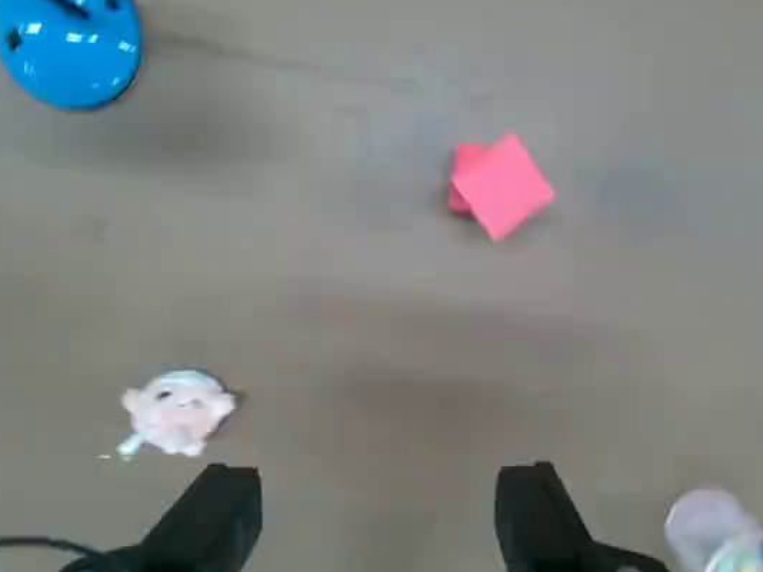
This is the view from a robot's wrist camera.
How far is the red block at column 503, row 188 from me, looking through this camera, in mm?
~440 mm
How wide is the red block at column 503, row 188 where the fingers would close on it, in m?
~0.062 m
